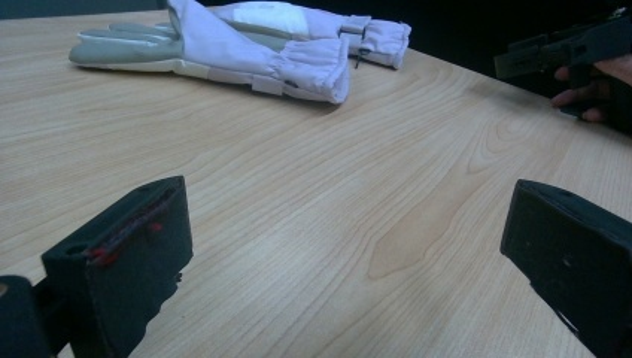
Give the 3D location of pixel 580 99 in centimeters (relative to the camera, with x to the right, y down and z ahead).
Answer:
(28.0, -8.5, 34.0)

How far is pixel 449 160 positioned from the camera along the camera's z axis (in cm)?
24.5

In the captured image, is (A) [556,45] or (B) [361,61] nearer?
(A) [556,45]

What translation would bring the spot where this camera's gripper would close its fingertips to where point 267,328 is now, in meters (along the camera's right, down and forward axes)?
(-0.029, 0.051, 0.013)

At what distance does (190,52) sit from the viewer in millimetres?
277

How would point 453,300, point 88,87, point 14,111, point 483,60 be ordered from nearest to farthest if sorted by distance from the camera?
point 453,300 → point 14,111 → point 88,87 → point 483,60

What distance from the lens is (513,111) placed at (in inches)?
13.23

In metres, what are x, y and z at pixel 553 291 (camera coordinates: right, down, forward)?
(0.055, 0.026, 0.074)

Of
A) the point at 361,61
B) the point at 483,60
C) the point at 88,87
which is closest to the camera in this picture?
the point at 88,87

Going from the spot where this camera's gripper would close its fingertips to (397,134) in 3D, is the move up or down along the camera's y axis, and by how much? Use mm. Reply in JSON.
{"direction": "up", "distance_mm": 44}

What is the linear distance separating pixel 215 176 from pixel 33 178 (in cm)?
9.5

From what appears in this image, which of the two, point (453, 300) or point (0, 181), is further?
point (0, 181)

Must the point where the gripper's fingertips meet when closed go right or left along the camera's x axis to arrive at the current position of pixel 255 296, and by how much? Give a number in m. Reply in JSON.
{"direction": "left", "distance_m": 0.035}

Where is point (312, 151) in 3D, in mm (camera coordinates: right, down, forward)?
(-3, -20, 230)

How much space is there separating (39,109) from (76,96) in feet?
0.09

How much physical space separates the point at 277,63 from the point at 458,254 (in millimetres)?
202

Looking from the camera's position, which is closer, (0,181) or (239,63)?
(0,181)

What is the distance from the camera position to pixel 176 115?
0.24 m

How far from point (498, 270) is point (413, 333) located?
6.5cm

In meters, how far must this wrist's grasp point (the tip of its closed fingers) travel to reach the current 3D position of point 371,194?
0.09

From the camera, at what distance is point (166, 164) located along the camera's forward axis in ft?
0.65

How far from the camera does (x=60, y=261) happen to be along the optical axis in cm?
5.3

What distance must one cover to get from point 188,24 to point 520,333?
0.32 m

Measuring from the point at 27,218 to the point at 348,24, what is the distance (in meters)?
0.35

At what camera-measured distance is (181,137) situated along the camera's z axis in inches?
8.71

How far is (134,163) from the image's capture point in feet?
0.64

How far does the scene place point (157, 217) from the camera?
7.2 cm
